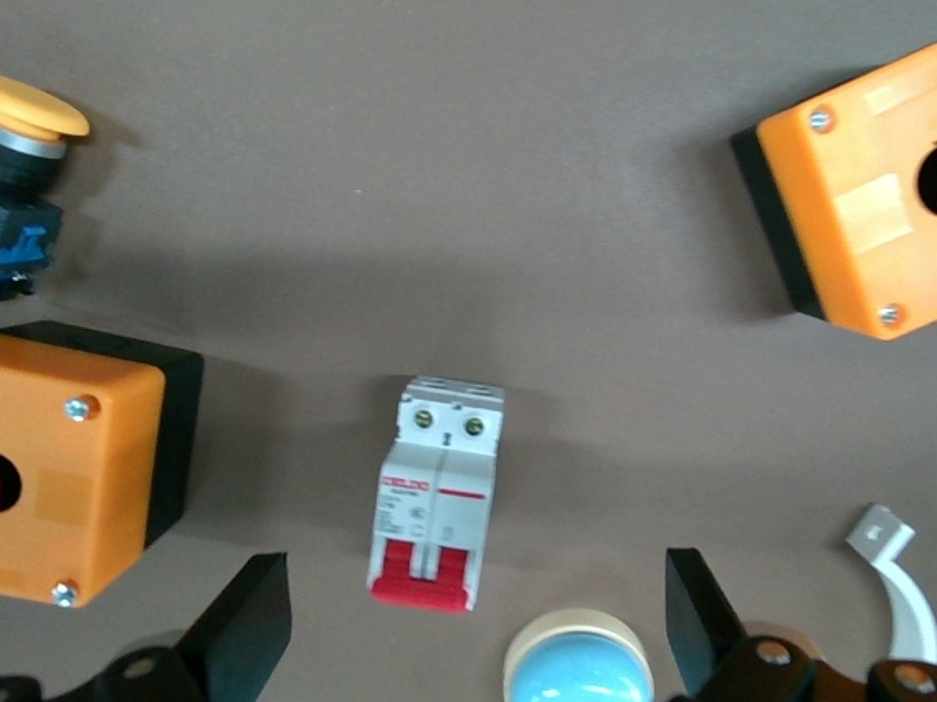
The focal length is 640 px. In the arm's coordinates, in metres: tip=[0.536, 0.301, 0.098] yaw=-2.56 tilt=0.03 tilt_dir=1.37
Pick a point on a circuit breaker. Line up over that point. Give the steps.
Circuit breaker: pixel (432, 496)
Where the gripper would land: (487, 499)
Gap right in the picture ≈ -0.017 m
Gap up in the picture ≈ 0.002 m
Picture right, in the arm's axes = (cos(yaw), sin(yaw)) = (cos(-2.56), sin(-2.56)) = (-0.836, -0.549)
Picture up, in the arm's axes = (-sin(yaw), cos(yaw)) = (0.549, -0.836)
Move = gap right × picture right + gap up × picture up = -0.017 × (-0.836, -0.549) + 0.002 × (0.549, -0.836) = (0.015, 0.008) m
New position = tip + move = (0.536, 0.301) + (0.015, 0.008) = (0.551, 0.309) m
Length of the move = √(0.015² + 0.008²) = 0.017 m
Lined up already (within 0.02 m)? 0.017 < 0.02, so yes
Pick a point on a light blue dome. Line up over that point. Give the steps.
Light blue dome: pixel (580, 668)
Where the gripper would land: (487, 499)
Gap right in the picture ≈ 0.034 m
Gap up in the picture ≈ -0.088 m
Picture right, in the arm's axes = (cos(yaw), sin(yaw)) = (cos(-2.56), sin(-2.56)) = (-0.836, -0.549)
Picture up, in the arm's axes = (-sin(yaw), cos(yaw)) = (0.549, -0.836)
Move = gap right × picture right + gap up × picture up = 0.034 × (-0.836, -0.549) + (-0.088) × (0.549, -0.836) = (-0.077, 0.055) m
New position = tip + move = (0.536, 0.301) + (-0.077, 0.055) = (0.459, 0.356) m
Length of the move = √((-0.077)² + 0.055²) = 0.095 m
Lined up already (within 0.02 m)? 0.095 ≥ 0.02, so no
